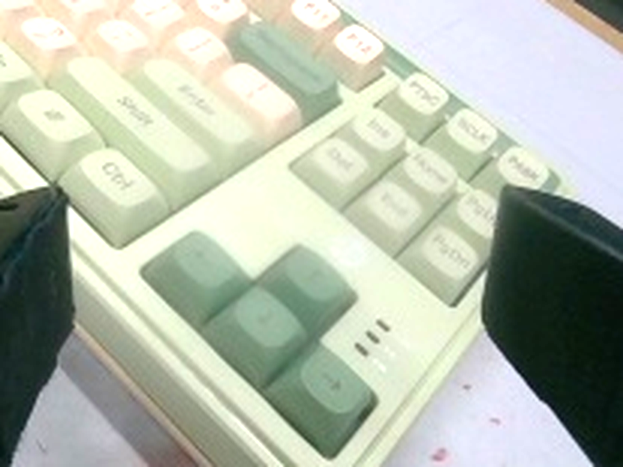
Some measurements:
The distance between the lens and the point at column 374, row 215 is 18 cm.
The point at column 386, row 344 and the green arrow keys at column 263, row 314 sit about 3 cm from each other.
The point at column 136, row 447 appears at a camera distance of 14 cm.
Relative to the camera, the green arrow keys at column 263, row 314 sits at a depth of 14 cm.
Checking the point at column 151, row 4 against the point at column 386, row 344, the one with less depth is the point at column 386, row 344.
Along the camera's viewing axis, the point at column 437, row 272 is 18 cm out.
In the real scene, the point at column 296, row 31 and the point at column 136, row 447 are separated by 14 cm, point to point.
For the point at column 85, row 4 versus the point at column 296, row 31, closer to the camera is the point at column 85, row 4.
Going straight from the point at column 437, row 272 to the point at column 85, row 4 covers 13 cm.
